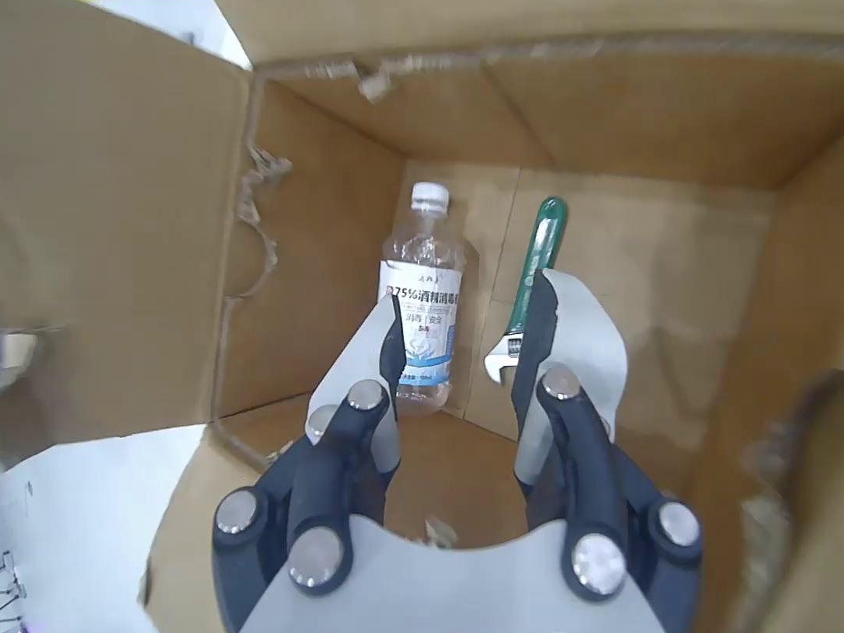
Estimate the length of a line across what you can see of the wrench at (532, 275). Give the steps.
True size: about 15.3 cm
Edge pixels: (494, 381), (560, 198)
Size in the image = sqrt((560 - 494)^2 + (381 - 198)^2) = 195 px
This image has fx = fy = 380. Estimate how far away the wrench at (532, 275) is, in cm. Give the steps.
Distance from the camera = focal length * true size / size in the image = 380 * 15.3 / 195 = 29.8 cm
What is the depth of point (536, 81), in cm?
16.1
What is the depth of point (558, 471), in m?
0.071
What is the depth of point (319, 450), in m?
0.076
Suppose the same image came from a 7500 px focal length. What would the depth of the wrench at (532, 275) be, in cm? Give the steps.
Distance from the camera = focal length * true size / size in the image = 7500 * 15.3 / 195 = 588.5 cm
